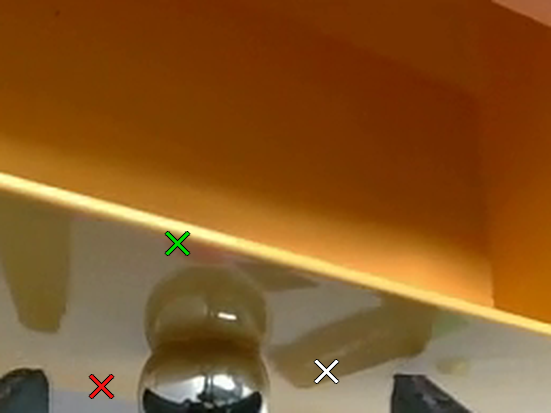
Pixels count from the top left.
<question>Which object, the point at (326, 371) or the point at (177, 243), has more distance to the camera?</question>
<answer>the point at (326, 371)</answer>
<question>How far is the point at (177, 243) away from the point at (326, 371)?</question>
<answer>0.056 m</answer>
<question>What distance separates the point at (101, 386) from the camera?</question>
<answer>0.167 m</answer>
